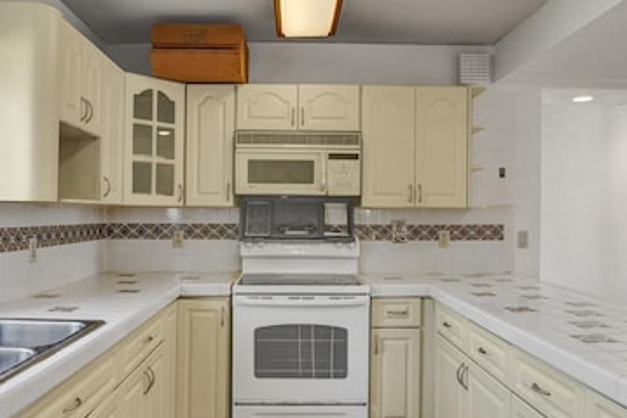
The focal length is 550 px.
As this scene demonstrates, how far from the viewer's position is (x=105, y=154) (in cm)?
267

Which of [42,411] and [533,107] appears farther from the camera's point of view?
[533,107]

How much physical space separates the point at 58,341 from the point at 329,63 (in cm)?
255

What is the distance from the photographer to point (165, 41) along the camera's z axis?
3034 millimetres

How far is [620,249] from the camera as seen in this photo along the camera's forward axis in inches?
191

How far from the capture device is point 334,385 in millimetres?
2944

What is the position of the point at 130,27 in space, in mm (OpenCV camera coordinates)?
(-1109, -1090, 3263)

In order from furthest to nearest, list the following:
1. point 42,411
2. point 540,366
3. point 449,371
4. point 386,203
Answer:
point 386,203 > point 449,371 > point 540,366 > point 42,411

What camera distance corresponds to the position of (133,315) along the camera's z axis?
2044 millimetres

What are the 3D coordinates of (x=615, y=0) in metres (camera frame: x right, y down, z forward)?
(1.21, -0.83, 2.29)

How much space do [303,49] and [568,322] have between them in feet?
7.76

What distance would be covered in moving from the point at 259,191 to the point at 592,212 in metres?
3.58

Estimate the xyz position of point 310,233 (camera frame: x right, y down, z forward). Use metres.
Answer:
(-0.03, 0.16, 3.46)

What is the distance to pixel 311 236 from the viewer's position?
11.3 feet

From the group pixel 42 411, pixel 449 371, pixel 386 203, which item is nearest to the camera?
pixel 42 411

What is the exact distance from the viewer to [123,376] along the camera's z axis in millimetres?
1975

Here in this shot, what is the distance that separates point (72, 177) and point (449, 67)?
246 centimetres

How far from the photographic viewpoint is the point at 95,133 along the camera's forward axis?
8.27ft

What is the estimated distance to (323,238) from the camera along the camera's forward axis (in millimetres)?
3451

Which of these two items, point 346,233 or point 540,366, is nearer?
point 540,366

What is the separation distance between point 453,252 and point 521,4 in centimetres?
157

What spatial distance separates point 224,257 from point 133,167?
0.93 meters

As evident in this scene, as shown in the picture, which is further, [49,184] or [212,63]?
[212,63]
